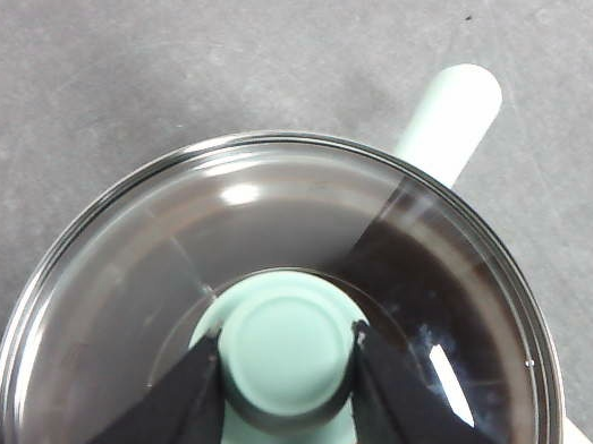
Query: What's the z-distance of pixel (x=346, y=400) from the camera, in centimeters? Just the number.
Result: 10.9
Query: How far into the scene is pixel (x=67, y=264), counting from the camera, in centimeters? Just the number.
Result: 16.7
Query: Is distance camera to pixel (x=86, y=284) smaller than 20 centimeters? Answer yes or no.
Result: Yes
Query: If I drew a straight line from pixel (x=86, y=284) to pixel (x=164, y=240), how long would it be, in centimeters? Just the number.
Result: 2.9
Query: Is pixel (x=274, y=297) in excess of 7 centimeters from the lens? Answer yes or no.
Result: Yes
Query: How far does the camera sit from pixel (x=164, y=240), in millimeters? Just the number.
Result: 182
